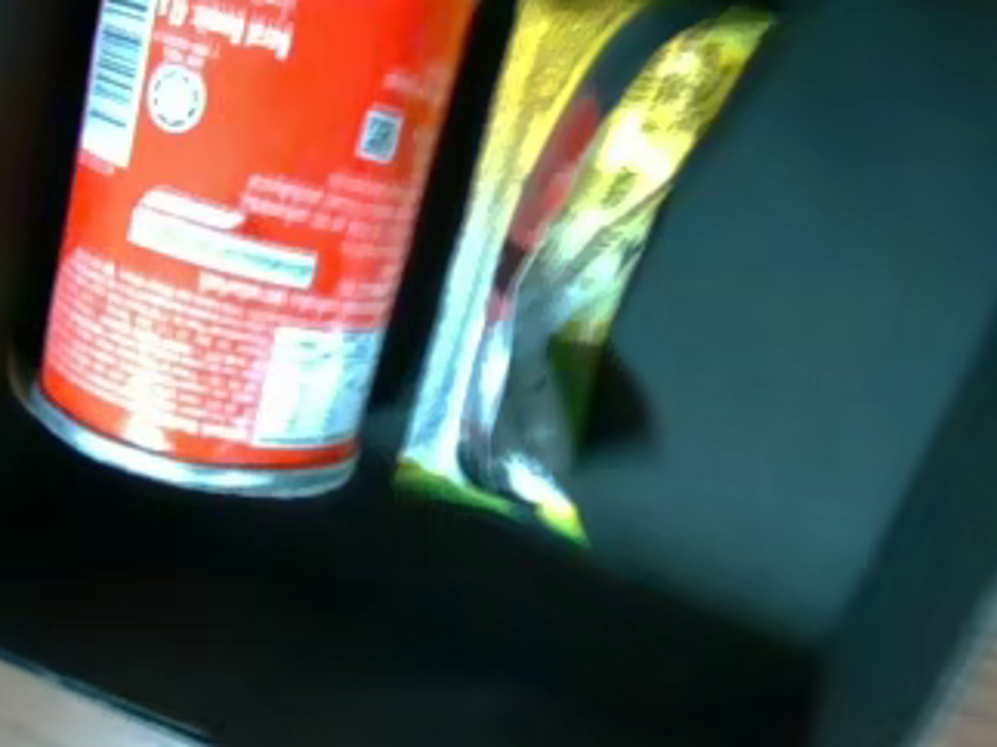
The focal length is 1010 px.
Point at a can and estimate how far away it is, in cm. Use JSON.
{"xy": [270, 78], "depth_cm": 16.6}
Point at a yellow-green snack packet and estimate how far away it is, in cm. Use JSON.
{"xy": [628, 54], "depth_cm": 17.7}
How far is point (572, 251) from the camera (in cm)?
19.6
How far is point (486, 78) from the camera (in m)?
0.21
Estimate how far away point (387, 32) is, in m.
0.17
